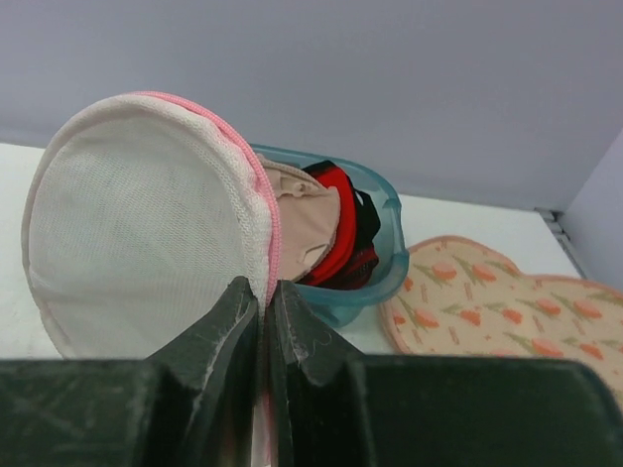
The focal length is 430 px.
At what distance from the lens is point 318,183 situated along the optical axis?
50.2 centimetres

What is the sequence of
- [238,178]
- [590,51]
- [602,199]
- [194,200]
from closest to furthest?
[238,178] < [194,200] < [590,51] < [602,199]

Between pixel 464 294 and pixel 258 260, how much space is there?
0.421 m

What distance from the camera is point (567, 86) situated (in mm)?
609

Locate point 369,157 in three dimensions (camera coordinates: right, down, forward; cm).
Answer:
(8.8, -11.9, 68.1)

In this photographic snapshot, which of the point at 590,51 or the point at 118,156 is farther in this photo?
the point at 590,51

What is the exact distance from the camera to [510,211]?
27.51 inches

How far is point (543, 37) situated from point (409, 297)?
37.7 centimetres

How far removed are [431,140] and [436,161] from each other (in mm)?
38

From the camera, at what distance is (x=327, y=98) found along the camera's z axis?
0.620 metres

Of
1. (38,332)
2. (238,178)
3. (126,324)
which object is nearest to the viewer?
(238,178)

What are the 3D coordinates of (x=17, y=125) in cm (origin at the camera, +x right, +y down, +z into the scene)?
(-47.4, -17.5, 64.7)

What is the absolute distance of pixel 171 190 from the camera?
0.509 feet

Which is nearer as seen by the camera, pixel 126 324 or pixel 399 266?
pixel 126 324

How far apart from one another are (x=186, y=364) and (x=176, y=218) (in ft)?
0.309

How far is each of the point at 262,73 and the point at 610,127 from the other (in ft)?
1.641

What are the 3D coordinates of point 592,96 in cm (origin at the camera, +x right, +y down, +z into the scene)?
(38.0, -18.6, 61.8)

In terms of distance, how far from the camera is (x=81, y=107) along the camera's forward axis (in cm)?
62.8

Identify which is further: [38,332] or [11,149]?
[11,149]

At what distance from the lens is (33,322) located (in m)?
0.402

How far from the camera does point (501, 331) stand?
467 mm

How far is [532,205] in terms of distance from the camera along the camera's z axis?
0.739m

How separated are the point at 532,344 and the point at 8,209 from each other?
633 mm
